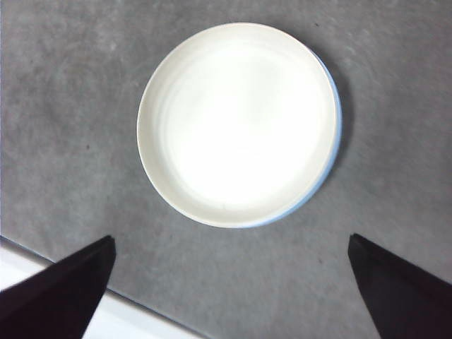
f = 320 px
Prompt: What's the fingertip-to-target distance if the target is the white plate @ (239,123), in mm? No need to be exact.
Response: Distance from the fingertips to the white plate @ (239,123): 235 mm.

